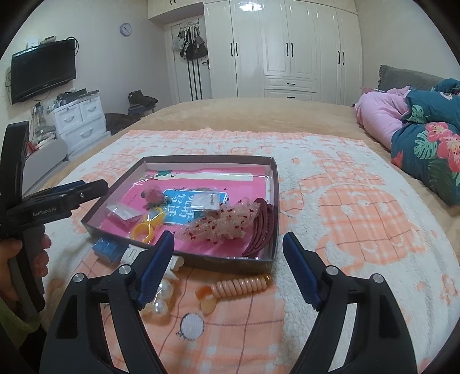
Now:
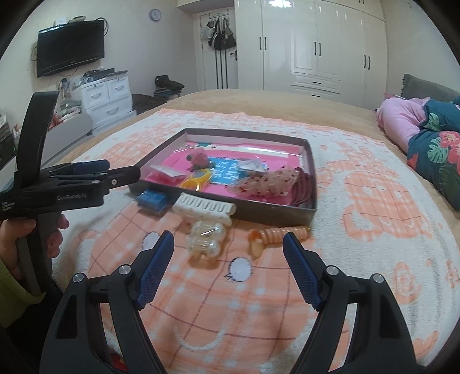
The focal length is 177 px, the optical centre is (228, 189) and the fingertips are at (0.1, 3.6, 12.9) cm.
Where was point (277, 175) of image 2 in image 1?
[232, 214]
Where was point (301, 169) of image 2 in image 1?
[263, 200]
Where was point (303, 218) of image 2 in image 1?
[260, 267]
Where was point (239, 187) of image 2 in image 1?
[188, 232]
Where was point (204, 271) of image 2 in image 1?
[157, 327]
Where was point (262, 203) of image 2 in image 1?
[210, 256]
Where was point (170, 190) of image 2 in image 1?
[120, 240]
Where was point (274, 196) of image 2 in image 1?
[228, 240]
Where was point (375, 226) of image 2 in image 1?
[356, 258]
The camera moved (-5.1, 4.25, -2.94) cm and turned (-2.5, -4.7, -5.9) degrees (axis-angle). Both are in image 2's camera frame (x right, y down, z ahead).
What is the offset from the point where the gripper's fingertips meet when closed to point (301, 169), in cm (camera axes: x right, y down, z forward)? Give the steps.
In image 1: (263, 200)
Lens distortion: small
With the camera's turn undone = (263, 200) rotated by (2.5, 4.7, 5.9) degrees = (277, 197)
Disparity in y = 197 − 169 = 28 px
Pixels from centre = 197 − 189 = 8 px
Depth = (focal length × move down − pixels from centre × move ahead) ÷ disparity = (177 × 4.25 − 8 × (-2.94)) ÷ 28 = (752.25 − (-23.52)) ÷ 28 = 775.77 ÷ 28 = 27.7 cm
Right of the camera ≈ 12.3 cm
Down from the camera ≈ -3.2 cm
Offset = (right, down, depth) − fingertips = (12.3, -3.2, 27.7) − (0.1, 3.6, 12.9) = (12.2, -6.8, 14.8) cm
Between the fingers? no
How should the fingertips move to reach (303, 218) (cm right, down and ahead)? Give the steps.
In image 1: (260, 267)
Lens distortion: too large to triangulate
Depth ≈ 19.8 cm
Right of the camera ≈ 9.1 cm
Down from the camera ≈ 3.5 cm
Offset = (right, down, depth) − fingertips = (9.1, 3.5, 19.8) − (0.1, 3.6, 12.9) = (9.0, -0.1, 6.9) cm
Between the fingers? no
